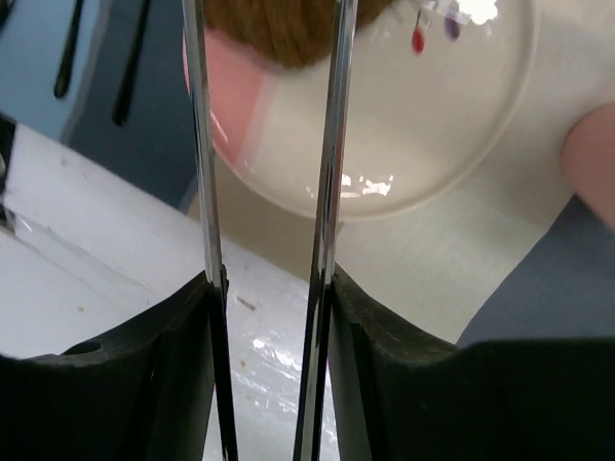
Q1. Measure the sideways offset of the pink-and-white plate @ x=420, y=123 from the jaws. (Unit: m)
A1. Right: 0.087 m.

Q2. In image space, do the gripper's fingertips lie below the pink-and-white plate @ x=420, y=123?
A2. Yes.

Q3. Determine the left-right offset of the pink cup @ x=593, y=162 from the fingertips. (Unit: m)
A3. Right: 0.156 m.

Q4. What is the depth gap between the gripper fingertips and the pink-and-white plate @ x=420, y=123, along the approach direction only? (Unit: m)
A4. 0.124 m.

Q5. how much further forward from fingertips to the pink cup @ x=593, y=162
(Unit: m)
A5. 0.066 m.

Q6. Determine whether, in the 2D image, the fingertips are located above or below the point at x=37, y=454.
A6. Above.

